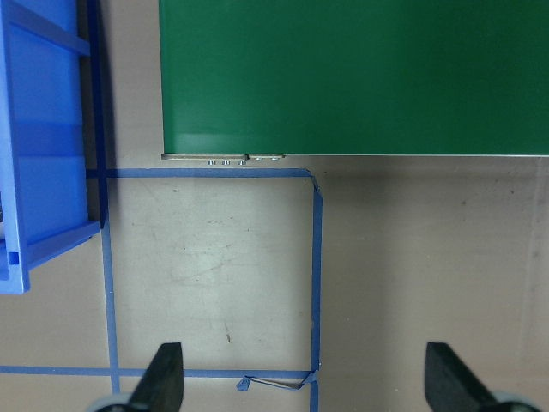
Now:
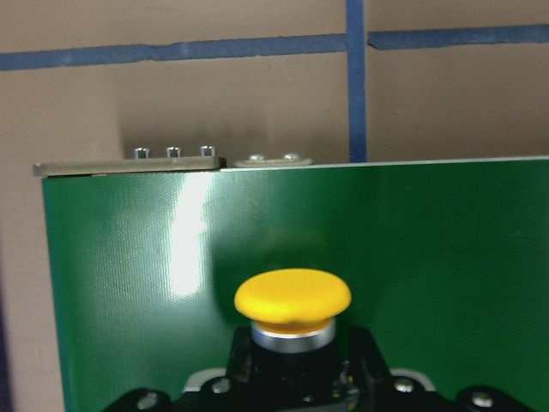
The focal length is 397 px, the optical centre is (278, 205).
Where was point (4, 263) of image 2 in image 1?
[114, 59]
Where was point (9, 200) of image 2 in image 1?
[119, 20]
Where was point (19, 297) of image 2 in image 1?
[121, 80]
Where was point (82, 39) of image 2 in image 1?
out of view
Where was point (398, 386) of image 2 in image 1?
on the gripper
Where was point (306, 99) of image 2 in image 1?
out of view
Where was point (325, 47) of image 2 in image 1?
out of view
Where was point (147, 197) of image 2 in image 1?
out of view
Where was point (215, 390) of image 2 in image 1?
on the gripper
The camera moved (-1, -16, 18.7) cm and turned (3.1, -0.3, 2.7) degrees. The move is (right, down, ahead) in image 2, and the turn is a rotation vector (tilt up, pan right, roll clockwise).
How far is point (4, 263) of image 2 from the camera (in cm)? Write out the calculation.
Match in image 1: (114, 59)
Lens distortion: small
Corrected for the turn = (114, 59) rotated by (-3.1, 0.3, -2.7) degrees = (113, 91)
Parallax in y = 91 - 263 = -172 px
Pixels from centre = 91 - 205 = -114 px
Depth = (focal length * move down - pixels from centre * move ahead) / parallax = (397 * (-16) - (-114) * 18.7) / (-172) = (-6352 - (-2131.8)) / (-172) = -4220.2 / (-172) = 24.5 cm
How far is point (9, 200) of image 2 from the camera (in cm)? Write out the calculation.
Match in image 1: (119, 20)
Lens distortion: small
Corrected for the turn = (119, 20) rotated by (-3.1, 0.3, -2.7) degrees = (117, 53)
Parallax in y = 53 - 200 = -147 px
Pixels from centre = 53 - 205 = -152 px
Depth = (focal length * move down - pixels from centre * move ahead) / parallax = (397 * (-16) - (-152) * 18.7) / (-147) = (-6352 - (-2842.4)) / (-147) = -3509.6 / (-147) = 23.9 cm
